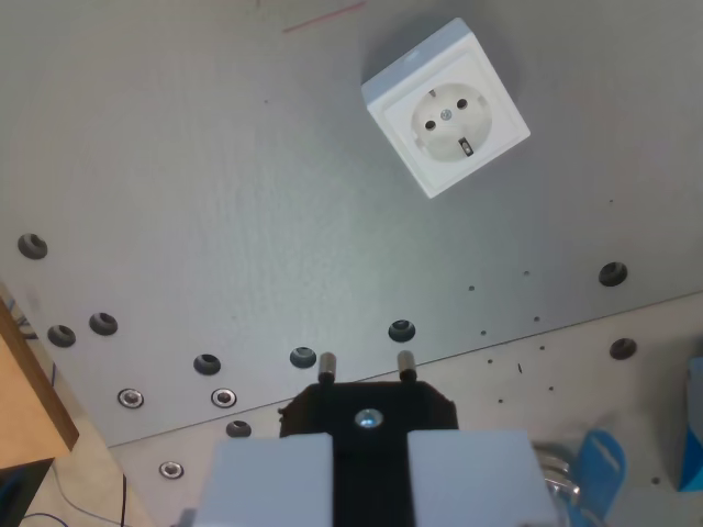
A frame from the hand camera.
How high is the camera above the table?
It's 37.4cm up.
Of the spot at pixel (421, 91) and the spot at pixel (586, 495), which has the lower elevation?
The spot at pixel (586, 495) is lower.
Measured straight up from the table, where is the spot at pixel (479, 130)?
Its height is 4.0cm.
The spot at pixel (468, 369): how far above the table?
It's 0.0cm up.
